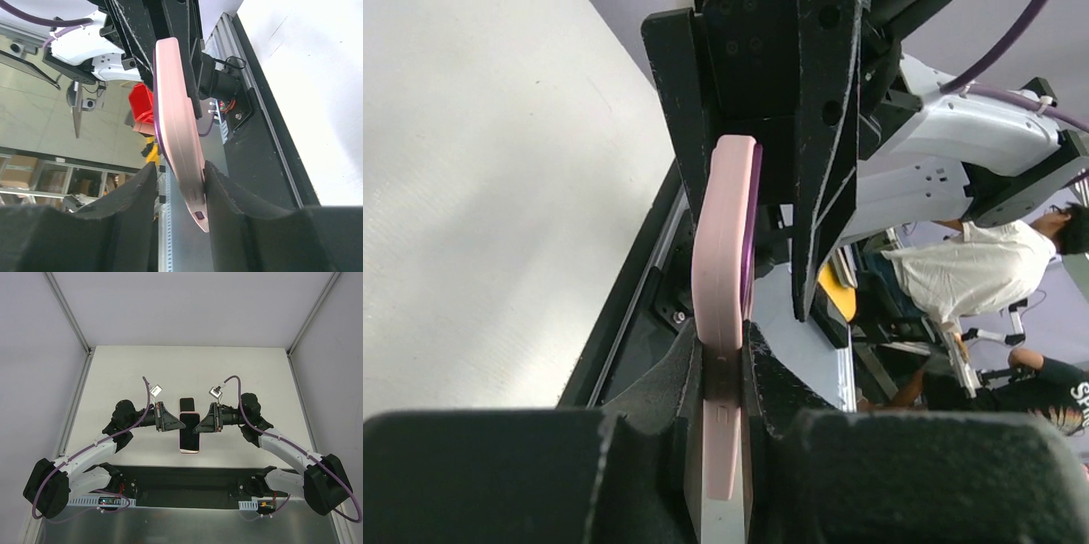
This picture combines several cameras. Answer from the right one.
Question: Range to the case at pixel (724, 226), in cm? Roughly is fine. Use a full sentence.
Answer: The case at pixel (724, 226) has a depth from the camera of 11 cm.

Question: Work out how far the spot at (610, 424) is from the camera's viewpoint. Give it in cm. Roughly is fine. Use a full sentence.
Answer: In camera coordinates, the spot at (610, 424) has a depth of 4 cm.

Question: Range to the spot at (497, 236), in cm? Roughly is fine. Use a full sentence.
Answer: The range from the camera to the spot at (497, 236) is 35 cm.

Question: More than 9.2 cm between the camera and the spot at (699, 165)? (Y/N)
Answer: Y

